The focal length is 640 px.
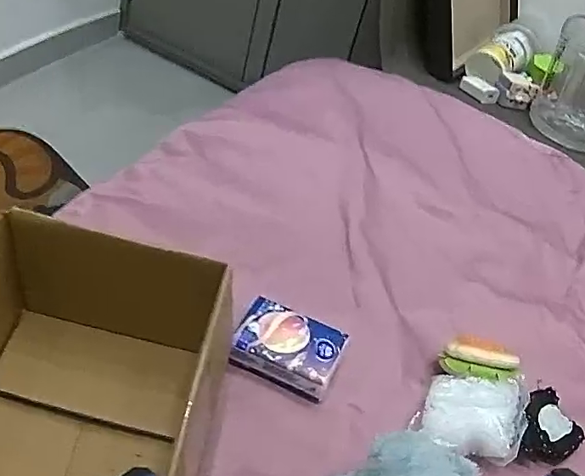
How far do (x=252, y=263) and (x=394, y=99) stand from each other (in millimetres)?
304

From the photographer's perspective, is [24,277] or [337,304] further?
[337,304]

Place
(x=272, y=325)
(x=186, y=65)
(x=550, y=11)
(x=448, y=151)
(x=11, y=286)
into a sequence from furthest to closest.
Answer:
1. (x=186, y=65)
2. (x=550, y=11)
3. (x=448, y=151)
4. (x=272, y=325)
5. (x=11, y=286)

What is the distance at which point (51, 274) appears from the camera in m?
0.394

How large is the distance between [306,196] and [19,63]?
1.204 metres

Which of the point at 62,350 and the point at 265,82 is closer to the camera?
the point at 62,350

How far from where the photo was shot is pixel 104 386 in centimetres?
39.1

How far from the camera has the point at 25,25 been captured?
1.426 m

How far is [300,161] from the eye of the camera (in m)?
0.598

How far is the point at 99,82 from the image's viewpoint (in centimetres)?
153.0

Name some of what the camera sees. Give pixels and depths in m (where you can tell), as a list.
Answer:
- pink bedspread (445,201): 0.597 m
- burger plush (480,355): 0.434 m
- empty cardboard box (46,371): 0.390 m
- blue tissue pack (289,355): 0.417 m
- clear plastic bag (468,417)

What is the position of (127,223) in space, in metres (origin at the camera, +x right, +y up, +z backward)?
(-0.135, 0.014, -0.507)

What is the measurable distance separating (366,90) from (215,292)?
40.9 cm

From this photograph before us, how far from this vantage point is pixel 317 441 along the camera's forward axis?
15.61 inches

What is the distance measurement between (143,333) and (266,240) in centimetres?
14.5

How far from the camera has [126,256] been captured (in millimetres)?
372

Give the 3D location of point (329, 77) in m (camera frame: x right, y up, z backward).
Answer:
(0.041, 0.188, -0.724)

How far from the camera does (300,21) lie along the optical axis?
1401 mm
